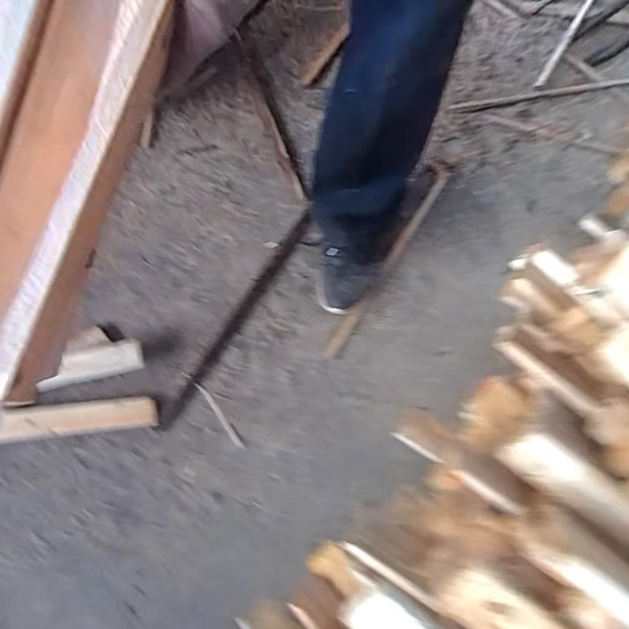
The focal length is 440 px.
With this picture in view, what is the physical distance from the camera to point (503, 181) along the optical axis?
37.60 inches

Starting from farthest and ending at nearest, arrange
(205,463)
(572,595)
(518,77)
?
(518,77) → (205,463) → (572,595)

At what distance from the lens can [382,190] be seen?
0.645 metres

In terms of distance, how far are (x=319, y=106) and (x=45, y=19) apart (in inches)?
28.01

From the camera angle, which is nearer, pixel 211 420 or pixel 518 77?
pixel 211 420

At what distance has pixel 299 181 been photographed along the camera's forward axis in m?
0.878

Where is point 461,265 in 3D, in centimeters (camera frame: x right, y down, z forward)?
(27.8, -8.6, 86.4)

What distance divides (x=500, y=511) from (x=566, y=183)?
0.829m

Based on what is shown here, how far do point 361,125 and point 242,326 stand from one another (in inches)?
14.31

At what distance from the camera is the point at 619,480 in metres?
0.358

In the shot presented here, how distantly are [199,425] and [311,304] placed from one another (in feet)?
0.941

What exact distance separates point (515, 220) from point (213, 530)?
0.798 meters

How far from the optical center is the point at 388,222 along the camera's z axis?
767mm

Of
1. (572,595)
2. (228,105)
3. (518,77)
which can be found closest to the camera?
(572,595)

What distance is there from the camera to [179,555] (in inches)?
24.42

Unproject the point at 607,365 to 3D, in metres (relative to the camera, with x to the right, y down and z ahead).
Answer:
(0.293, 0.055, 0.445)

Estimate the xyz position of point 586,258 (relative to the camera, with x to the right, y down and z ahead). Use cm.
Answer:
(25.5, -4.9, 42.9)

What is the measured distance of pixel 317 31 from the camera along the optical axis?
99.7cm

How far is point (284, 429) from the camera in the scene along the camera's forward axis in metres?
0.716

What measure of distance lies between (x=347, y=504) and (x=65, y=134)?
1.931 ft

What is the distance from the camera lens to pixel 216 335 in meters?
0.765

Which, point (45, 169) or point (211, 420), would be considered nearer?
point (45, 169)

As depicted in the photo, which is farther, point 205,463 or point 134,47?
point 205,463
